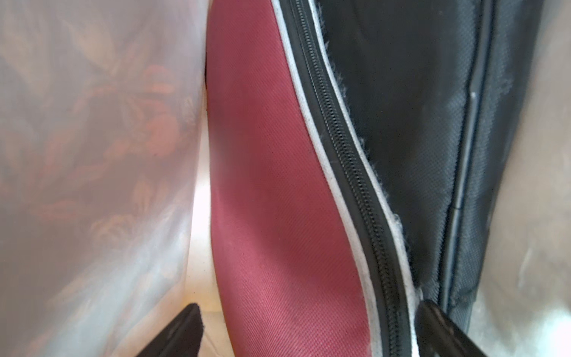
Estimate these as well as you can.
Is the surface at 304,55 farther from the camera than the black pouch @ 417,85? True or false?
True

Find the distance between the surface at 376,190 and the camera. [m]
0.098

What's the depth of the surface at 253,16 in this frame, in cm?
12.5

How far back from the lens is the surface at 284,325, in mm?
125

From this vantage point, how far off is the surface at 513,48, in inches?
2.8

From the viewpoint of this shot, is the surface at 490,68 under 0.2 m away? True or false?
True

